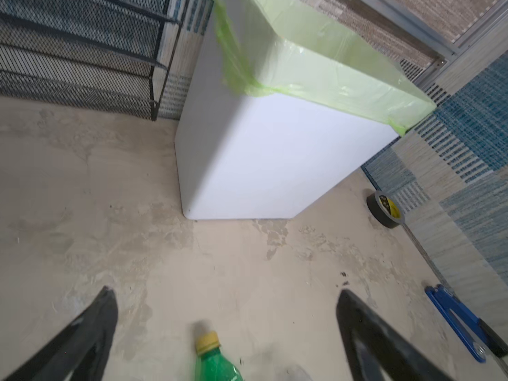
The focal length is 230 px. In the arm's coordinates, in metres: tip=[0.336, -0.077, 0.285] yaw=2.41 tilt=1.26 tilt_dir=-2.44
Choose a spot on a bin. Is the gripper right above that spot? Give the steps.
Bin: at (298, 102)
Spot straight below the gripper: (133, 372)
Gap right in the picture ≈ 0.085 m
Gap up in the picture ≈ 0.189 m
Picture right, in the arm's axes = (cos(yaw), sin(yaw)) = (cos(2.41), sin(2.41)) = (-0.744, 0.668)
Picture up, in the arm's axes = (-sin(yaw), cos(yaw)) = (-0.668, -0.744)
Move = gap right × picture right + gap up × picture up = 0.085 × (-0.744, 0.668) + 0.189 × (-0.668, -0.744) = (-0.189, -0.084) m
New position = tip + move = (0.336, -0.077) + (-0.189, -0.084) = (0.147, -0.161) m
Distance to move = √((-0.189)² + (-0.084)²) = 0.207 m
Lined up (within 0.02 m)? 0.207 ≥ 0.02, so no
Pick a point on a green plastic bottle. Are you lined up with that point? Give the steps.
Green plastic bottle: at (211, 362)
Spot straight below the gripper: (133, 372)
Gap right in the picture ≈ 0.086 m
Gap up in the picture ≈ 0.009 m
Picture right, in the arm's axes = (cos(yaw), sin(yaw)) = (cos(2.41), sin(2.41)) = (-0.744, 0.668)
Picture up, in the arm's axes = (-sin(yaw), cos(yaw)) = (-0.668, -0.744)
Move = gap right × picture right + gap up × picture up = 0.086 × (-0.744, 0.668) + 0.009 × (-0.668, -0.744) = (-0.070, 0.051) m
New position = tip + move = (0.336, -0.077) + (-0.070, 0.051) = (0.266, -0.026) m
Distance to move = √((-0.070)² + 0.051²) = 0.087 m
Lined up (within 0.02 m)? 0.087 ≥ 0.02, so no
